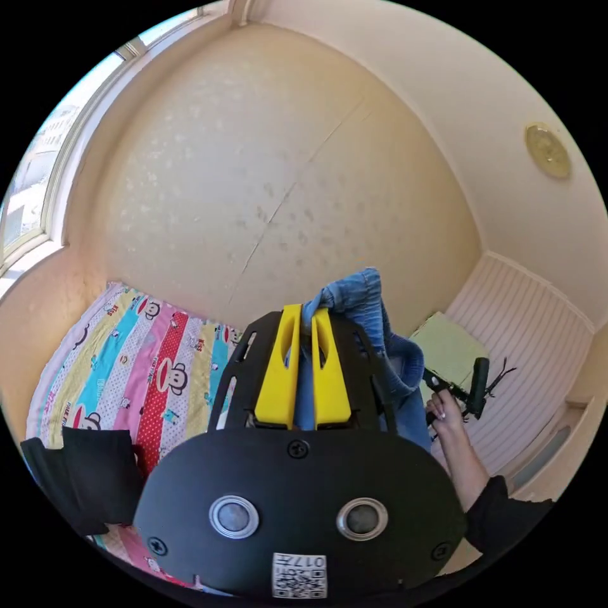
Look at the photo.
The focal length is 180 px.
The spot at pixel (213, 208) — depth, in meters?
0.87 m
distance the spot at pixel (344, 251) and the spot at pixel (213, 208)
(Unit: meters)
0.93 m
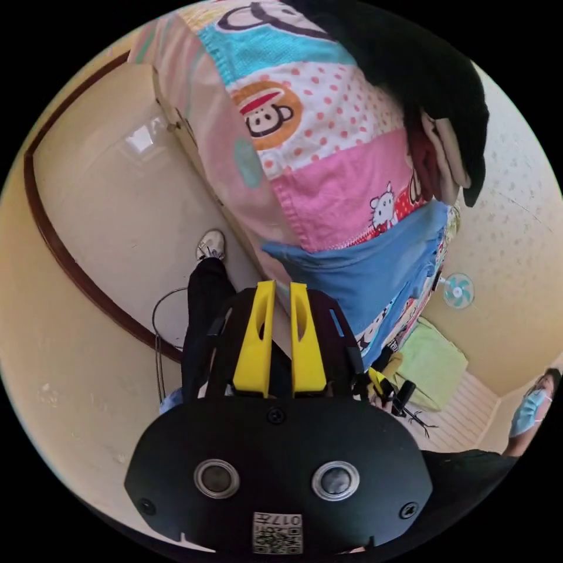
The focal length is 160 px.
The spot at pixel (358, 194) — depth, in meters?
0.19 m
distance the spot at pixel (280, 160) and the spot at pixel (298, 199)
(Unit: meters)
0.05 m
